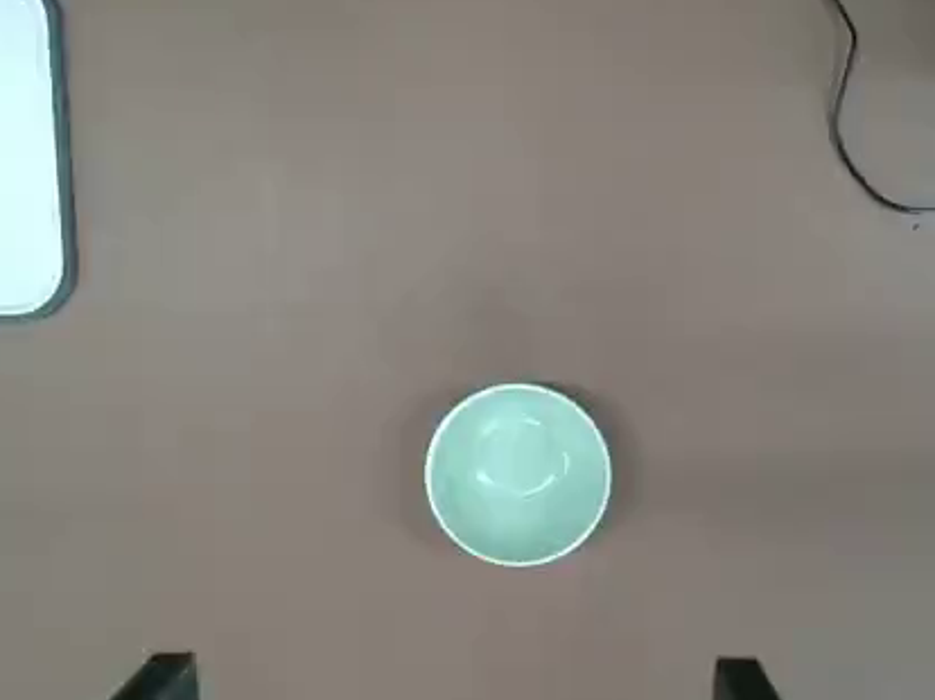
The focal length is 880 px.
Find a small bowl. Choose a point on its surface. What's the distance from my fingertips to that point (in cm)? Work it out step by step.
Where the fingertips would meet: pixel (461, 671), depth ≈ 15.6 cm
Small bowl: pixel (520, 477), depth ≈ 61.2 cm
Ahead = object depth - fingertip depth = 61.2 - 15.6 = 45.6 cm
Right of the fingertips ≈ 1.7 cm
Down from the fingertips ≈ 1.2 cm
Straight-line distance = √(ahead² + right² + down²) = √(45.6² + 1.7² + 1.2²) = 45.6 cm
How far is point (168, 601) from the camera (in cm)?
64.6
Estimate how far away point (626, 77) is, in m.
0.593
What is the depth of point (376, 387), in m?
0.623
